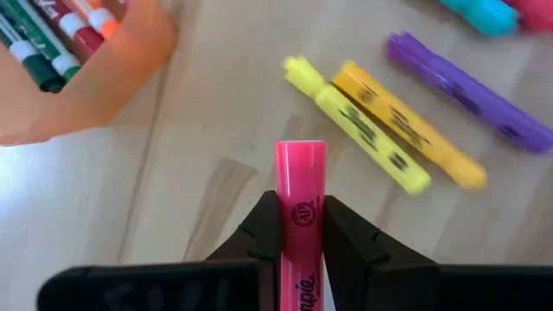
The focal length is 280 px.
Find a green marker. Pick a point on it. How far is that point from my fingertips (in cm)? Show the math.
Where the fingertips would meet: pixel (304, 207), depth ≈ 11.0 cm
Green marker: pixel (50, 46), depth ≈ 20.2 cm
Forward = object depth - fingertip depth = 20.2 - 11.0 = 9.2 cm
Right of the fingertips ≈ -17.7 cm
Down from the fingertips ≈ -10.1 cm
Distance = √(forward² + right² + down²) = √(9.2² + (-17.7)² + (-10.1)²) = 22.4 cm
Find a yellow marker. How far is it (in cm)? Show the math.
Pixel: (390, 156)
Edge pixels: (286, 60), (423, 188)
Size in pixels = √((423 - 286)² + (188 - 60)²) = 187 px
Real size ≈ 12.5 cm
Distance = focal length × real size / size in pixels = 280 × 12.5 / 187 = 18.7 cm
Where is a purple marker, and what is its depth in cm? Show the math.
Pixel: (530, 135)
Edge pixels: (462, 104), (477, 82)
Size in pixels = √((477 - 462)² + (104 - 82)²) = 27 px
Real size ≈ 1.6 cm
Distance = focal length × real size / size in pixels = 280 × 1.6 / 27 = 16.6 cm
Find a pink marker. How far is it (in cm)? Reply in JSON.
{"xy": [300, 155], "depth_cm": 9.0}
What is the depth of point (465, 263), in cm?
20.6
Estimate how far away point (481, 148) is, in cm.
19.3
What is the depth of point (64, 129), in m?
0.185
